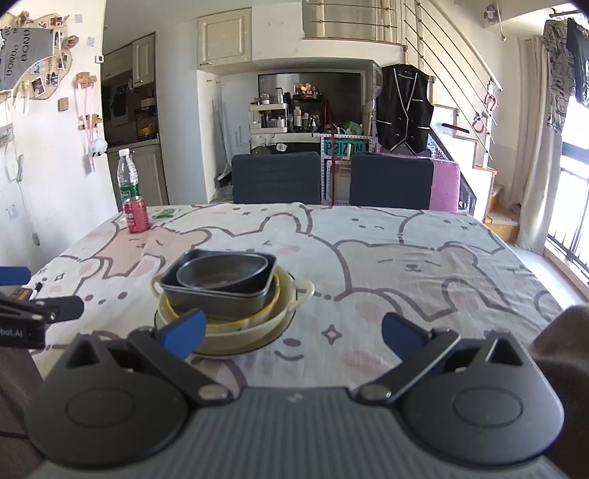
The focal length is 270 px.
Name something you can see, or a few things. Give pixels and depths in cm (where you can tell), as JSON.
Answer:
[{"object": "red can", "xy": [137, 219], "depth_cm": 67.3}, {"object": "pen", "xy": [37, 291]}, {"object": "cream handled bowl", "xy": [291, 295], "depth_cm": 34.7}, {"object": "steel bowl", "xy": [221, 275], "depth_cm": 37.6}, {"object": "water bottle", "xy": [128, 181]}, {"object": "dark square dish", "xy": [217, 297], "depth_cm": 29.1}]

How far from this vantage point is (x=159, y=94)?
199.1 cm

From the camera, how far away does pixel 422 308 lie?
40.3 centimetres

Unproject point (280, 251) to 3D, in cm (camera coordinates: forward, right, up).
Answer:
(58.5, -3.0, -0.2)

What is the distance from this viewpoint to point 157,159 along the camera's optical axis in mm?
2342

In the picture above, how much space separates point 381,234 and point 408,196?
0.668 meters

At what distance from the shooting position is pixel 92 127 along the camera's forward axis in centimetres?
100.7

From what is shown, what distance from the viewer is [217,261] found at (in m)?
0.376

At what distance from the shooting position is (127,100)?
8.028ft

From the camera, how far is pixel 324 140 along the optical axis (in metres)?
2.129

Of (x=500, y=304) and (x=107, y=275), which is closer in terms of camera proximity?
(x=500, y=304)

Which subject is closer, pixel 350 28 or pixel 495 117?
pixel 350 28

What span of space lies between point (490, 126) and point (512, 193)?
43.80 inches

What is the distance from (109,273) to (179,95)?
2.149 m

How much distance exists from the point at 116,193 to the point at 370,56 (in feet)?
9.398

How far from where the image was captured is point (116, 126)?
2.579 meters

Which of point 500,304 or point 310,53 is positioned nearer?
point 500,304

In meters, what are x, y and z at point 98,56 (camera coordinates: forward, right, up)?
(0.879, -1.043, 1.027)
